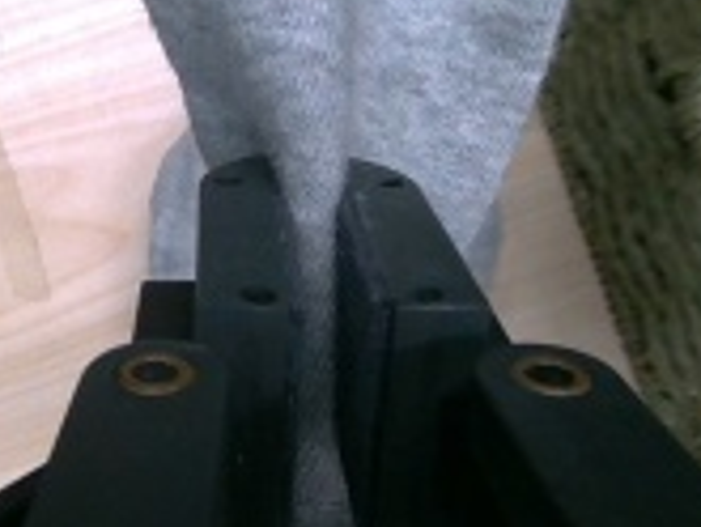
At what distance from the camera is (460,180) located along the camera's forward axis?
13.7 centimetres

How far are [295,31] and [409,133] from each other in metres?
0.035

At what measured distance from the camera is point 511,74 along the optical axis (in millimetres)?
135

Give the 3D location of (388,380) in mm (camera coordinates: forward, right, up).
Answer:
(85, 3, -11)

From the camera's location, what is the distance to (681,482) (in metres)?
0.067

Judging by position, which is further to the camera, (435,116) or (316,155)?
(435,116)

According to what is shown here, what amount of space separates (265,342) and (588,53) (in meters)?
0.144

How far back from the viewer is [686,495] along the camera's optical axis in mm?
66

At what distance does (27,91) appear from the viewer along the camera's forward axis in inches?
9.24

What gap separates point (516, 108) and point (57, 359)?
145 millimetres

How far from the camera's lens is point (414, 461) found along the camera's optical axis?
0.087m

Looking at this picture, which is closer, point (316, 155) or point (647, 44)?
point (316, 155)

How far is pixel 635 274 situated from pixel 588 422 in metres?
0.155

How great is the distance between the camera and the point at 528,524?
6.7cm

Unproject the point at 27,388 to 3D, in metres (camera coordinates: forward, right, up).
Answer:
(0.231, -0.084, -0.032)

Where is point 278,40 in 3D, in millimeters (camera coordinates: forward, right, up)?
(102, -8, 25)

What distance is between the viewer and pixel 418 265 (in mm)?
90

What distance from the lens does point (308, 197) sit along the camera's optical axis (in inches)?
4.17

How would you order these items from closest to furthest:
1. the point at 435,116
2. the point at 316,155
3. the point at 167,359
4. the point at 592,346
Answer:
the point at 167,359 < the point at 316,155 < the point at 435,116 < the point at 592,346

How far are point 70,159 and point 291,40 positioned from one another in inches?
5.86

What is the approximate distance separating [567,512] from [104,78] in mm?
201

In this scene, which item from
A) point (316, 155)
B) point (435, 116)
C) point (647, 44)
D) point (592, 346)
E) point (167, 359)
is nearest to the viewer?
point (167, 359)
